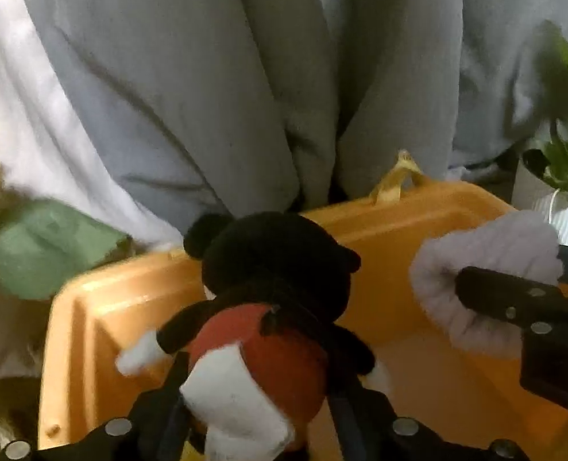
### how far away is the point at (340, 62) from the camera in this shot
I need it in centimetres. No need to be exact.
About 27 centimetres.

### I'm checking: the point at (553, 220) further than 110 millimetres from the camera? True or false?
True.

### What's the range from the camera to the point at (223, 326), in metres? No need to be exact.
Roughly 0.09 metres from the viewpoint.

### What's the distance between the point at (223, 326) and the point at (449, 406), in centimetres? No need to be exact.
Looks like 22 centimetres.

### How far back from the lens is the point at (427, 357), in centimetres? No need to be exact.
It's roughly 26 centimetres from the lens.

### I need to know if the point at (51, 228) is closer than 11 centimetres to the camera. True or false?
False.

